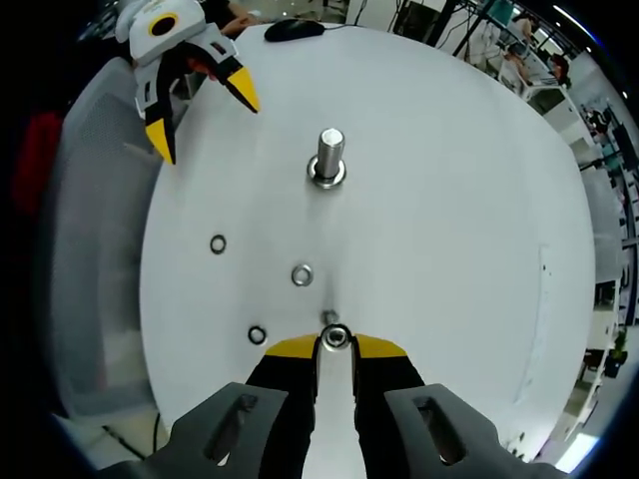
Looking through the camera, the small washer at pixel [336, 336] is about 4.9 inches away.
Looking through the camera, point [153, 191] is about 7.5 inches away.
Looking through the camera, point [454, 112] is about 9.4 inches away.
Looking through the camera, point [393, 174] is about 8.3 inches away.
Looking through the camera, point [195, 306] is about 6.9 inches away.
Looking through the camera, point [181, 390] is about 6.3 inches away.
